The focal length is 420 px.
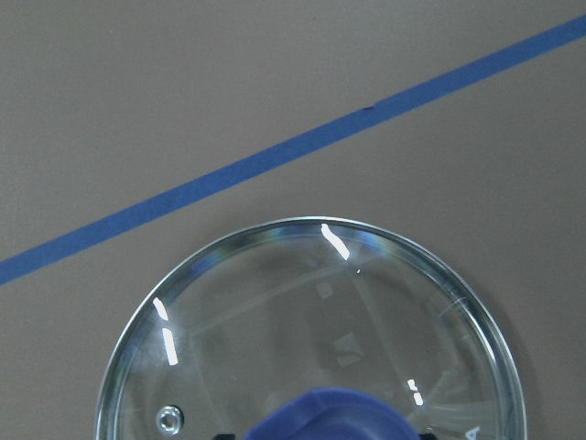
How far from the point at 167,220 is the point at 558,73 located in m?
0.203

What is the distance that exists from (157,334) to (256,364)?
0.149 feet

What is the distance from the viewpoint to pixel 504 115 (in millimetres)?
206

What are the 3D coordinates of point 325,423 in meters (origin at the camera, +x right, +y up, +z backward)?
(0.012, -0.076, -0.162)

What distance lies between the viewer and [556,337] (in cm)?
19.5

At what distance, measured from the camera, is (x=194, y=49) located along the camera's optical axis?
0.206 meters

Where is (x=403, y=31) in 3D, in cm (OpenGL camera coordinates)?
(5.4, 9.4, -20.9)

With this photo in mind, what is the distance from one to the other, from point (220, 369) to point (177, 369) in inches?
0.73

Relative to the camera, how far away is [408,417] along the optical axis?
0.184 metres

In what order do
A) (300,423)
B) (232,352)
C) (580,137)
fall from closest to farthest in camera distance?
(300,423) → (232,352) → (580,137)

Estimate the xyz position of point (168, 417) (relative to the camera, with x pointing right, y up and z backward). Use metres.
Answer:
(-0.053, -0.083, -0.181)

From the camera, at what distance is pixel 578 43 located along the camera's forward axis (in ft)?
0.690

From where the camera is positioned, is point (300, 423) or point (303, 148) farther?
point (303, 148)

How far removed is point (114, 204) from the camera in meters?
0.198

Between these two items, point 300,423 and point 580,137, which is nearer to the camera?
point 300,423

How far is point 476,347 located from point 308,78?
0.146 meters

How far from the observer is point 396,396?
185mm

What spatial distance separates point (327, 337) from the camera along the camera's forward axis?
187 mm

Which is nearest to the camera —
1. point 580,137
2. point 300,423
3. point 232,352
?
point 300,423

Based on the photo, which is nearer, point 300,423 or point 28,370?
point 300,423

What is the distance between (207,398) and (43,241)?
0.341ft

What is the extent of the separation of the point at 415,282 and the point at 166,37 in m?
0.166

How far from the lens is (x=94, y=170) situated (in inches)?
7.85
